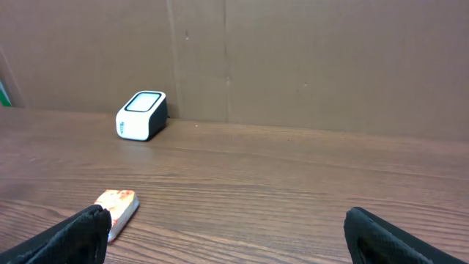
[request] I need the approach-axis distance from the fingertips to the box located at (117, 205).
[reply] Roughly 18.2 cm.
[request] Which way to the box located at (117, 205) from the tool tip, left or right?
[reply] Left.
